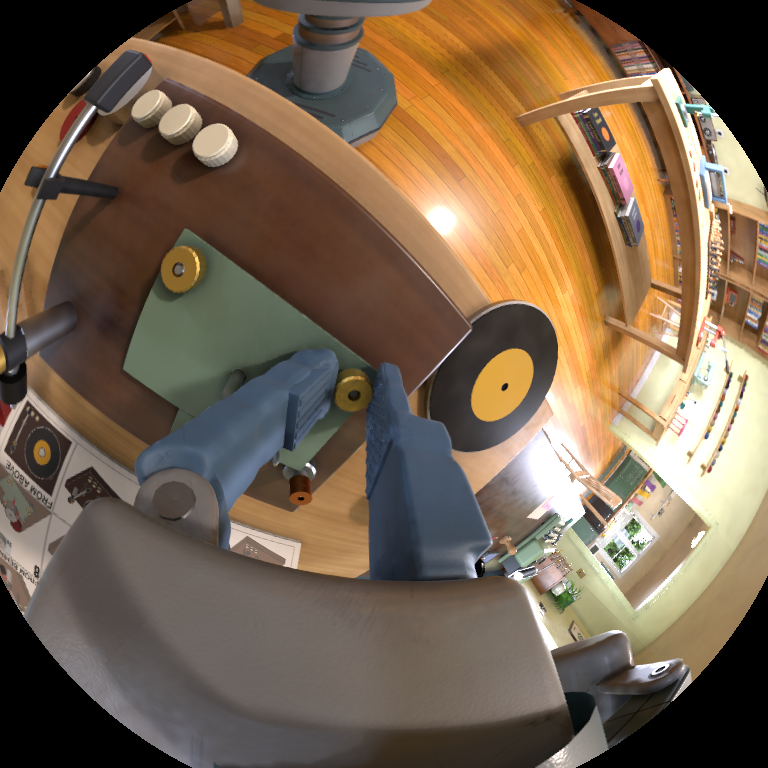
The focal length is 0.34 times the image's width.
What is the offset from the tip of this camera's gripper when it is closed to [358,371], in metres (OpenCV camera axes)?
(-0.006, -0.008, -0.013)

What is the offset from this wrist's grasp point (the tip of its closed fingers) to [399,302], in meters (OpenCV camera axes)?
(0.016, -0.049, 0.001)

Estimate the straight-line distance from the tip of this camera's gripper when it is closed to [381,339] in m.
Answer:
0.030

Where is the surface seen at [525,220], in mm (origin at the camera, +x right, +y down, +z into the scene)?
(694, -802, 959)

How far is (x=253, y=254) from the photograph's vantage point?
10.9 centimetres

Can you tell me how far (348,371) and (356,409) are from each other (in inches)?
0.80

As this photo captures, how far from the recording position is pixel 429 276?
0.468 ft

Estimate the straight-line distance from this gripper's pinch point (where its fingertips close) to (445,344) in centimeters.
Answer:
6.0

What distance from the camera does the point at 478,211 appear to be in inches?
35.19

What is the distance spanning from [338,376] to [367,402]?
0.066ft

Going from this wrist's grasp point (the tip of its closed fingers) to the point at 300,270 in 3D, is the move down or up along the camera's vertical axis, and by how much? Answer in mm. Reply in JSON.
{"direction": "up", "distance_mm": 61}

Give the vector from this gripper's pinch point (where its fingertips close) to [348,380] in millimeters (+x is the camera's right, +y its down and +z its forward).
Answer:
(-10, -3, -20)

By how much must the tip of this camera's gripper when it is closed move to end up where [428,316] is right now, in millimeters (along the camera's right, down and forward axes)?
(34, -43, 10)

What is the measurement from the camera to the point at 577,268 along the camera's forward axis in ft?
3.863

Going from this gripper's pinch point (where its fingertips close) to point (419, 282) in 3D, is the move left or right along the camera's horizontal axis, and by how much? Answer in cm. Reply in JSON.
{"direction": "right", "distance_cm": 2.7}

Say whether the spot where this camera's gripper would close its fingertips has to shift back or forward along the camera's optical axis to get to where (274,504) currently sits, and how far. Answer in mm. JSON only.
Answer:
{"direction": "forward", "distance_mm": 50}

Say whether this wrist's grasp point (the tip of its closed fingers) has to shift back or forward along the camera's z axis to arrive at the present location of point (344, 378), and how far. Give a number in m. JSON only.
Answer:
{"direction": "back", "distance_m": 0.020}

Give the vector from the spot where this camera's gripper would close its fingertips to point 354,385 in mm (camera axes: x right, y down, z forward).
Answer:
(-8, -1, -18)

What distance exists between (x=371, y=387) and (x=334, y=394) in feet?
0.062

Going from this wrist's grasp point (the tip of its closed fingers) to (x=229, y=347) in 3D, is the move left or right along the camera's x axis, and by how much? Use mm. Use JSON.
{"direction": "left", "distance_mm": 70}
